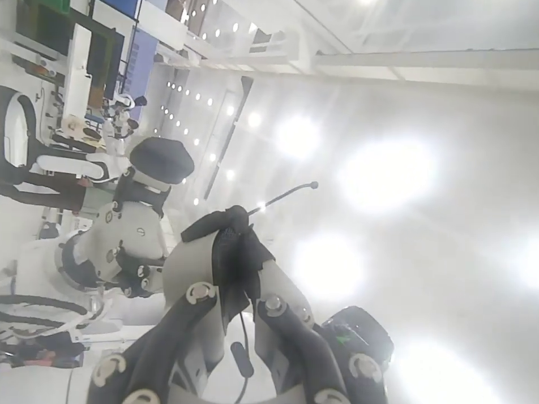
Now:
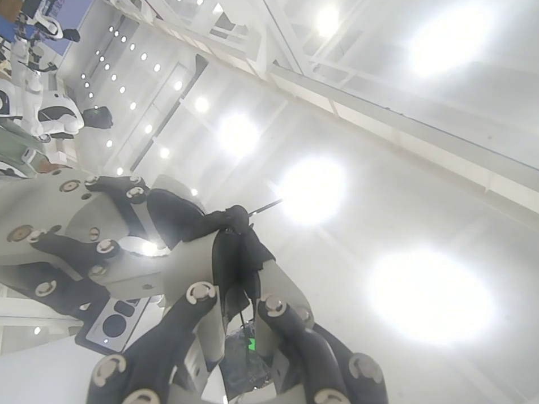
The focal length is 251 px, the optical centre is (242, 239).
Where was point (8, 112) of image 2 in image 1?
[108, 177]
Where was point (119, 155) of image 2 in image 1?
[194, 188]
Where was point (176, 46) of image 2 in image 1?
[223, 76]
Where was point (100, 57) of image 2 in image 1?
[165, 110]
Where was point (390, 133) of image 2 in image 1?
[480, 76]
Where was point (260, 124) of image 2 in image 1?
[316, 119]
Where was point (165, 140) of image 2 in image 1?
[229, 163]
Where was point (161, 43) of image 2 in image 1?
[209, 79]
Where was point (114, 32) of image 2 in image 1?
[171, 86]
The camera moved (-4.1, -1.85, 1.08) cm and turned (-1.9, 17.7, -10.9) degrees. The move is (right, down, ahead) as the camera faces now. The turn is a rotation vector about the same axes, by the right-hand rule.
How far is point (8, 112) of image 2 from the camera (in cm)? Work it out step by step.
Match in image 1: (108, 177)
Lens distortion: small
With the camera's turn undone = (108, 177) rotated by (1.9, -17.7, 10.9) degrees = (3, 111)
Disparity in x = 3 - 8 = -5 px, too small to triangulate
Estimated depth ≈ 176.6 cm
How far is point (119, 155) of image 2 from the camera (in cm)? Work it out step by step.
Match in image 1: (194, 188)
Lens distortion: small
With the camera's turn undone = (194, 188) rotated by (1.9, -17.7, 10.9) degrees = (119, 156)
Disparity in y = 156 - 155 = 1 px, too small to triangulate
Estimated depth ≈ 650.0 cm
